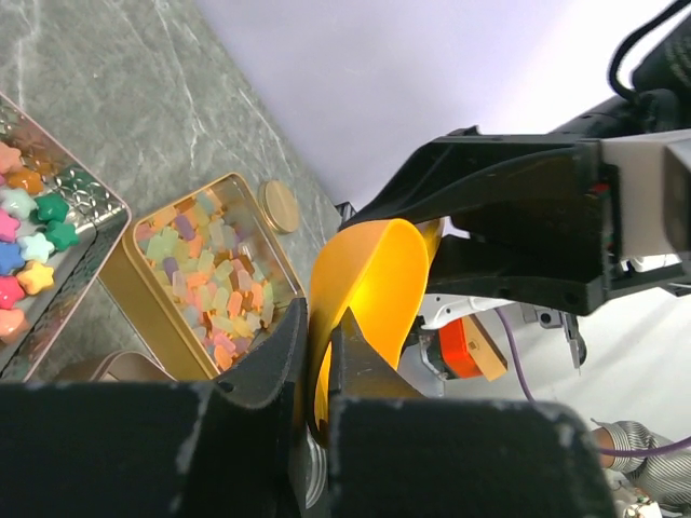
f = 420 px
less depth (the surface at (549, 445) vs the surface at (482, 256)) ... The surface at (549, 445).
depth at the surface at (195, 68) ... 55.2 centimeters.
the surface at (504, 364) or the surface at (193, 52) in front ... The surface at (193, 52).
